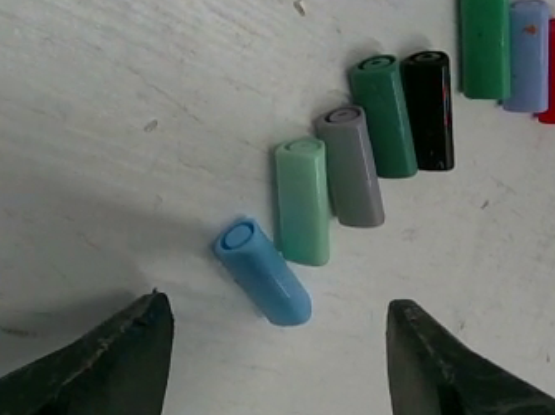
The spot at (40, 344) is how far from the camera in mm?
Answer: 144
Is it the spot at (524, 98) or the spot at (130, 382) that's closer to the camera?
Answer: spot at (130, 382)
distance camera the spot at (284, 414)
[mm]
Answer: 192
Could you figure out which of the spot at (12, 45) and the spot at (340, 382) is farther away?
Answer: spot at (340, 382)
